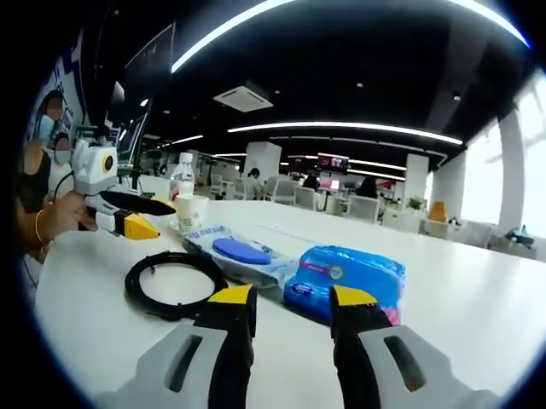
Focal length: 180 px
the blue tissue pack at (345, 277) depth (from camera): 0.173 m
foreground pick, the spot at pixel (220, 70) vs the blue lid at (243, 253): the blue lid at (243, 253)
camera range gap the spot at pixel (253, 152) over the red-labelled bottle at (181, 183): 4.166 m
the spot at pixel (208, 163) camera distance: 4.487 m
the spot at pixel (274, 89) depth estimate: 2.735 m
